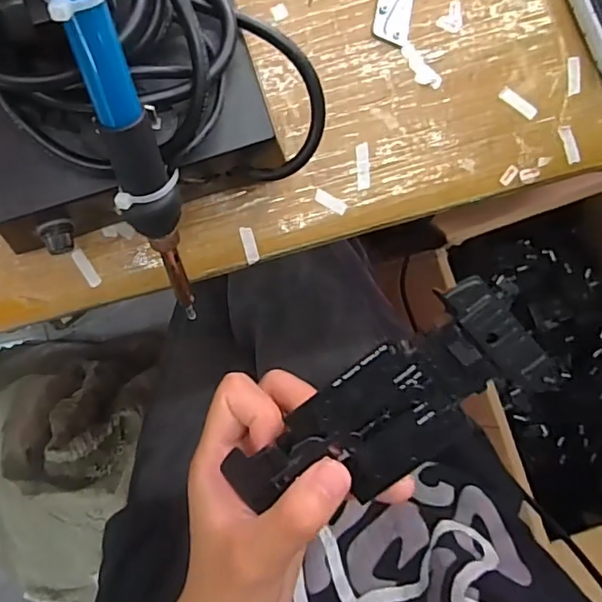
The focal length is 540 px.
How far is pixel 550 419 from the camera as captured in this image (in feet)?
3.506

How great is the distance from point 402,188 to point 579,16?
0.397 feet

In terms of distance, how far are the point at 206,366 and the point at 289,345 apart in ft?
0.265

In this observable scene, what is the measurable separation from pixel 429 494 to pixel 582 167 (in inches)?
10.03

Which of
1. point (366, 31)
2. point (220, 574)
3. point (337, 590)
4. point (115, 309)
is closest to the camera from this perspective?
point (220, 574)

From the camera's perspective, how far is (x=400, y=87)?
271mm

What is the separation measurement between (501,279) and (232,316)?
25.14 inches

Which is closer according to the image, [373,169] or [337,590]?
[373,169]

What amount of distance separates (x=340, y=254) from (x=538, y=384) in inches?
26.37

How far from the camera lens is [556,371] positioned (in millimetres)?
1035

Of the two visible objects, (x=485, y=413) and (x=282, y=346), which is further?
(x=485, y=413)

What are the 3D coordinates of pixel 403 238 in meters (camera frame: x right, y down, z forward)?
(0.154, -0.110, 0.898)

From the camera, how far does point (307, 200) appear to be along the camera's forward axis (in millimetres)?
271

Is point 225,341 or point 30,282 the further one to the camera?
point 225,341

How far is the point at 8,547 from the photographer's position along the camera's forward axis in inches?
33.28

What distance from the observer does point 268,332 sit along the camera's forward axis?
0.492 metres

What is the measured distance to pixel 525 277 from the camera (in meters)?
1.024

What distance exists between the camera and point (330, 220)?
0.898 feet

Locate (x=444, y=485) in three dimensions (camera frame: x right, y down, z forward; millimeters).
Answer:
(97, 128, 439)

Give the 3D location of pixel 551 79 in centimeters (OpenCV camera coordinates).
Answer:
(12.2, -11.4, 28.4)

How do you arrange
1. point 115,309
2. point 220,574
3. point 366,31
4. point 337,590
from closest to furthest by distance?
point 220,574
point 366,31
point 337,590
point 115,309

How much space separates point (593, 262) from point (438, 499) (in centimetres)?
76.1

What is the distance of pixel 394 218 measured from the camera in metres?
0.280
